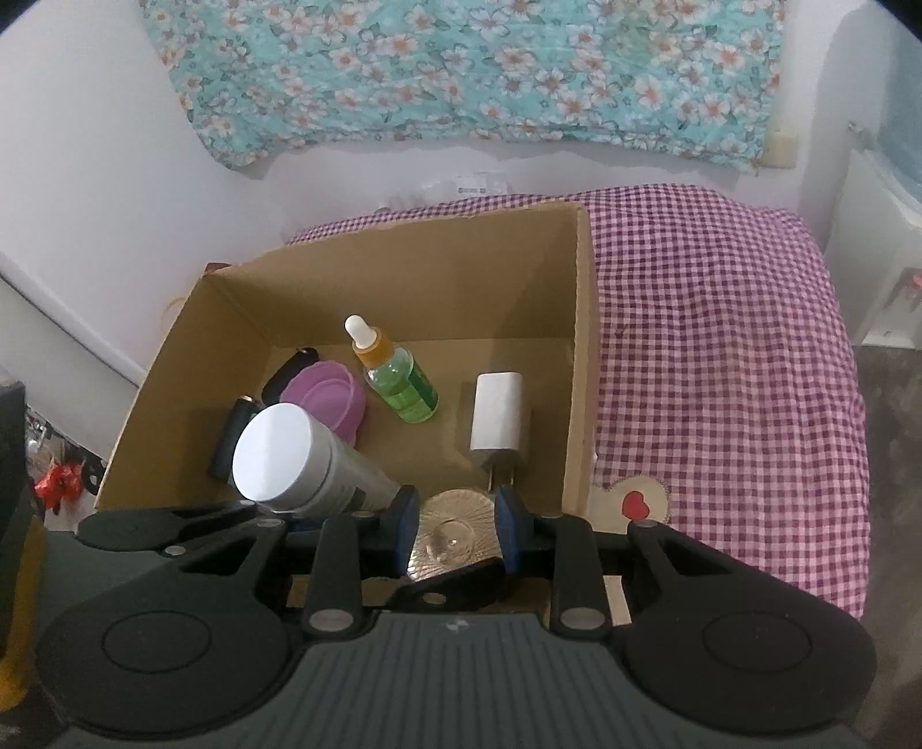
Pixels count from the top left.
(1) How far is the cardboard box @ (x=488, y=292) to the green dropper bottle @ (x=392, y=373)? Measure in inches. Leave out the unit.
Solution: 3.2
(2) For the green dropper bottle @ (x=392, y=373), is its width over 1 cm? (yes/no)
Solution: yes
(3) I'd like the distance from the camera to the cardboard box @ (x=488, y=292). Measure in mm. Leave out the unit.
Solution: 267
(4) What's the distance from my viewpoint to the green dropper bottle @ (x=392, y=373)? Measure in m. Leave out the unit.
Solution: 0.247
